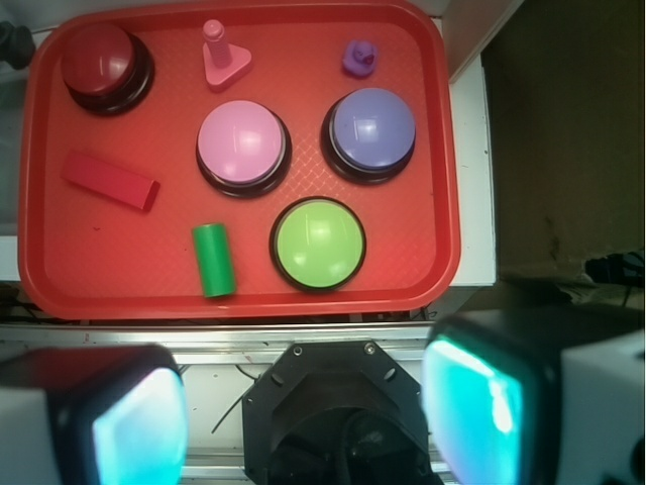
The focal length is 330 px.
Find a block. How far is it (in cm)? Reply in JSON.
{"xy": [110, 181], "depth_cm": 29.3}
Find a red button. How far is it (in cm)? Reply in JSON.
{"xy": [104, 63], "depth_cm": 28.0}
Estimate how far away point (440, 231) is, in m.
0.308
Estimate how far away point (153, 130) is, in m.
0.309
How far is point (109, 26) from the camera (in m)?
0.284
